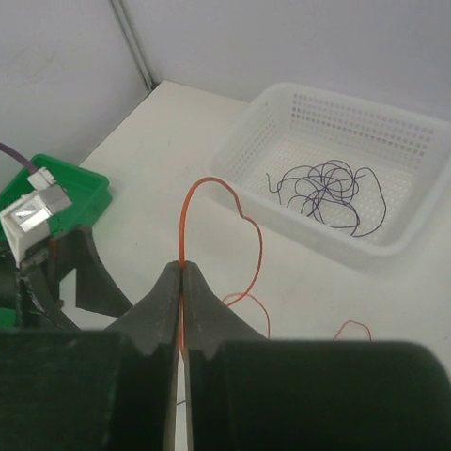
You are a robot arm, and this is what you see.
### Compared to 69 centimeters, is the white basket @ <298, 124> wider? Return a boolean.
false

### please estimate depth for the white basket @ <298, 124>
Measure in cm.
about 73.5 centimeters

